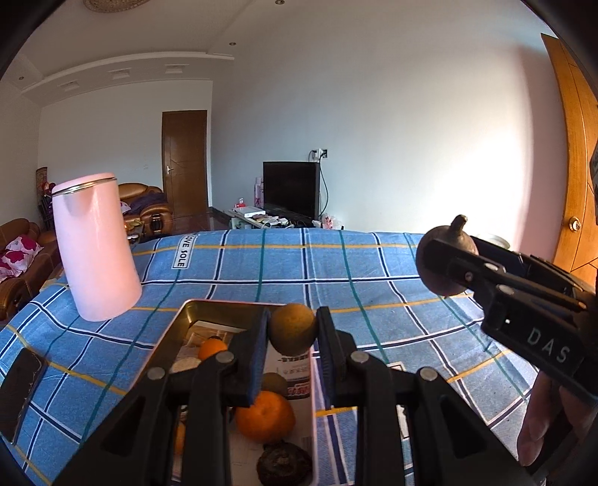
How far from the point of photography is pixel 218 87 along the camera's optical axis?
10.264ft

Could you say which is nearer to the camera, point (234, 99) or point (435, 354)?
point (435, 354)

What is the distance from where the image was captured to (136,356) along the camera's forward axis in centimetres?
20.8

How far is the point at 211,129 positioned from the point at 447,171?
13.426ft

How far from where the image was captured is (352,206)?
1582 millimetres

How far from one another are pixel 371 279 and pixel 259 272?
0.655 feet

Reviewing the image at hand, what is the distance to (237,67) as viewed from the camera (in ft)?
8.094

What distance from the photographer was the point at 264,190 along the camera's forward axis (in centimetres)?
219.5

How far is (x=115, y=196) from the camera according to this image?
260 millimetres

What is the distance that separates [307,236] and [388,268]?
0.172 metres

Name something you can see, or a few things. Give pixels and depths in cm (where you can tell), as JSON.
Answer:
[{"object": "pink kettle", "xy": [95, 246]}, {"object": "rectangular metal tin", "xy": [194, 310], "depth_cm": 26.2}, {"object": "dark phone", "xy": [22, 389]}, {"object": "dark wrinkled fruit", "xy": [283, 464]}, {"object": "blue checked cloth", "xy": [336, 269], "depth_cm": 40.5}, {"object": "kiwi", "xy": [273, 382], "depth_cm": 18.0}]

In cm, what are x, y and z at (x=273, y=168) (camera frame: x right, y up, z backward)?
(-17.0, 79.7, -196.5)

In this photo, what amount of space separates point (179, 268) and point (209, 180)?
168.01 inches

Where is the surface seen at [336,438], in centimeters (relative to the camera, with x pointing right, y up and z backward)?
(3.7, -15.3, -14.4)

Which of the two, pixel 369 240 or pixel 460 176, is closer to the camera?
pixel 369 240

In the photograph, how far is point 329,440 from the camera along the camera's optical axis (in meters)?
0.144

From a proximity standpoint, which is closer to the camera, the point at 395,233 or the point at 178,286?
the point at 178,286

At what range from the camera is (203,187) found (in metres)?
4.103
